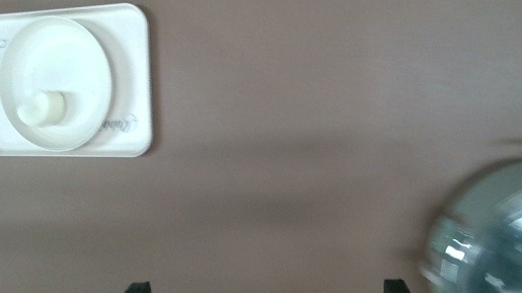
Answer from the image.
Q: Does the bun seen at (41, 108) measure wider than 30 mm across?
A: Yes.
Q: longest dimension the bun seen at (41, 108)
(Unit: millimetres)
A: 73 mm.
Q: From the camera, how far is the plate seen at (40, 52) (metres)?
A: 0.595 m.
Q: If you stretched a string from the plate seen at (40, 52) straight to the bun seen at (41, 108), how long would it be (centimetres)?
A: 9.8 cm.
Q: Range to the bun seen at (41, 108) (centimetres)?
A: 56.4 cm.
